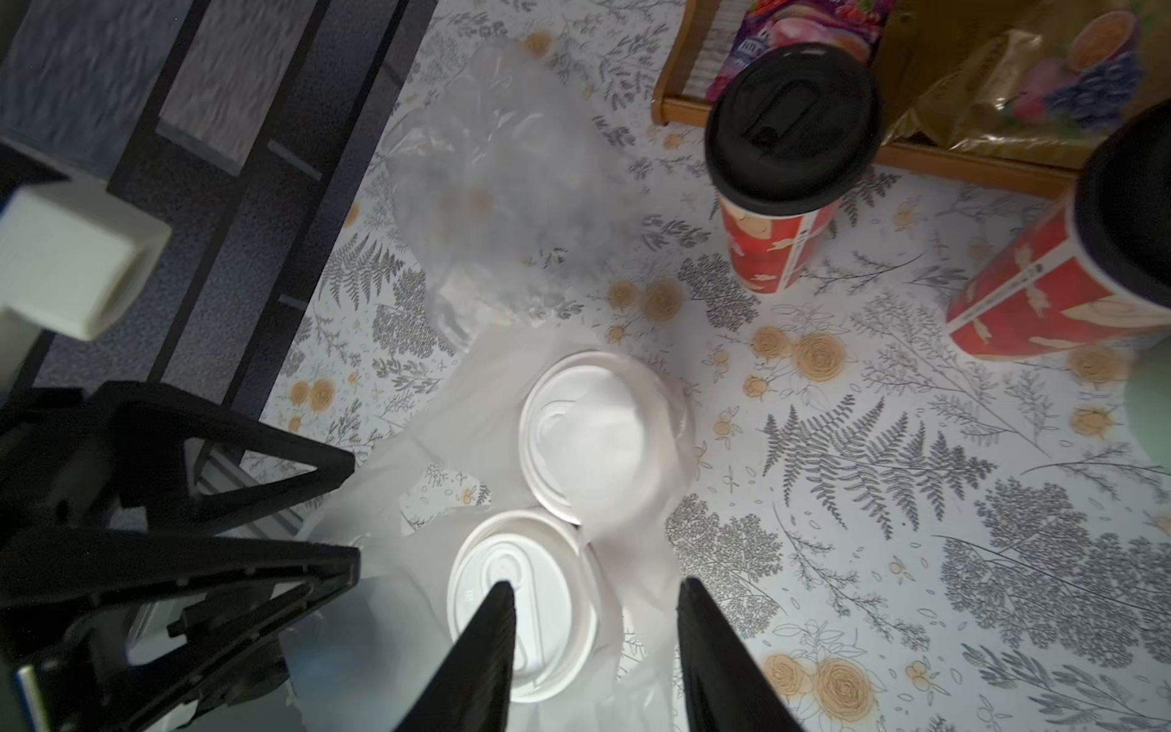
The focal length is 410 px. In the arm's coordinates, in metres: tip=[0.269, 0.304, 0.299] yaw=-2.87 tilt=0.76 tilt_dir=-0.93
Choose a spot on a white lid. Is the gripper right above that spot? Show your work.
White lid: at (551, 602)
Going straight down, the gripper lands at: (698, 508)
Gap right in the picture ≈ -0.059 m
Gap up in the picture ≈ -0.031 m
Picture right, in the arm's axes = (cos(yaw), sin(yaw)) = (cos(-2.87), sin(-2.87)) = (-0.963, -0.268)
Picture up, in the arm's axes = (-sin(yaw), cos(yaw)) = (0.268, -0.963)
Move = gap right × picture right + gap up × picture up = -0.059 × (-0.963, -0.268) + (-0.031) × (0.268, -0.963) = (0.049, 0.046) m
New position = tip + move = (0.269, 0.304) + (0.049, 0.046) = (0.318, 0.350) m
Distance to move = √(0.049² + 0.046²) = 0.067 m
Lined up (within 0.02 m)? 0.067 ≥ 0.02, so no
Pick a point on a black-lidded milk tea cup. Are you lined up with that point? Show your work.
Black-lidded milk tea cup: at (792, 127)
Going straight down, the gripper lands at: (698, 508)
Gap right in the picture ≈ 0.072 m
Gap up in the picture ≈ 0.189 m
Picture right, in the arm's axes = (cos(yaw), sin(yaw)) = (cos(-2.87), sin(-2.87)) = (-0.963, -0.268)
Picture up, in the arm's axes = (-sin(yaw), cos(yaw)) = (0.268, -0.963)
Move = gap right × picture right + gap up × picture up = 0.072 × (-0.963, -0.268) + 0.189 × (0.268, -0.963) = (-0.019, -0.201) m
New position = tip + move = (0.269, 0.304) + (-0.019, -0.201) = (0.250, 0.103) m
Distance to move = √((-0.019)² + (-0.201)²) = 0.202 m
Lined up (within 0.02 m)? 0.202 ≥ 0.02, so no
